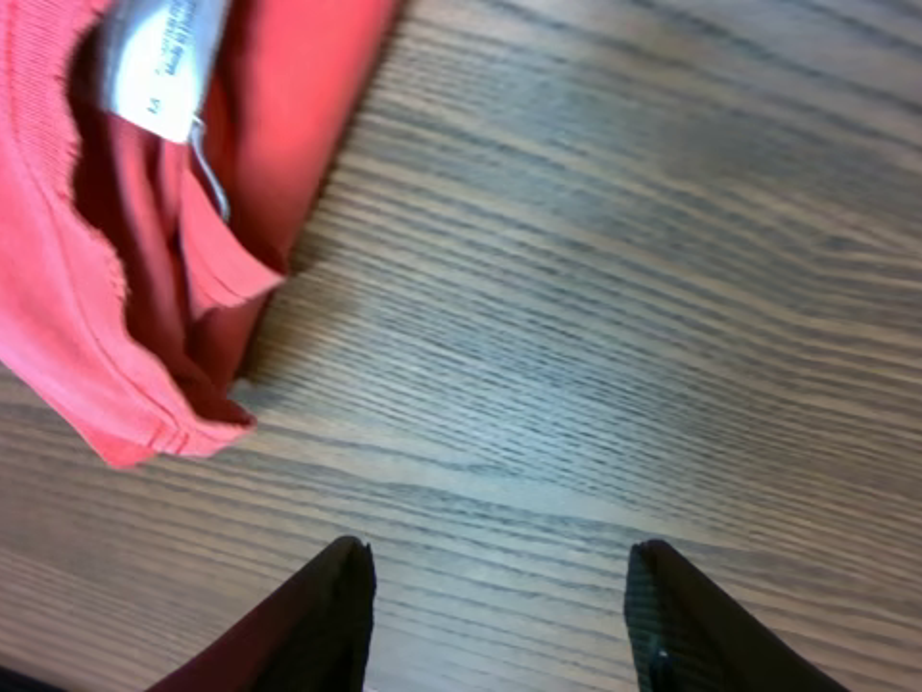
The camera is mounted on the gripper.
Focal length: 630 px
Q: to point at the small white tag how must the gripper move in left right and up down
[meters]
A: Left: 0.071 meters, then up: 0.077 meters.
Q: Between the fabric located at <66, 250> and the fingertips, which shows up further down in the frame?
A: The fingertips.
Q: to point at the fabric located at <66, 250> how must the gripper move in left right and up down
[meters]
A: Left: 0.103 meters, then up: 0.030 meters.
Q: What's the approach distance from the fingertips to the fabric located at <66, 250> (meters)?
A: Approximately 0.070 meters.
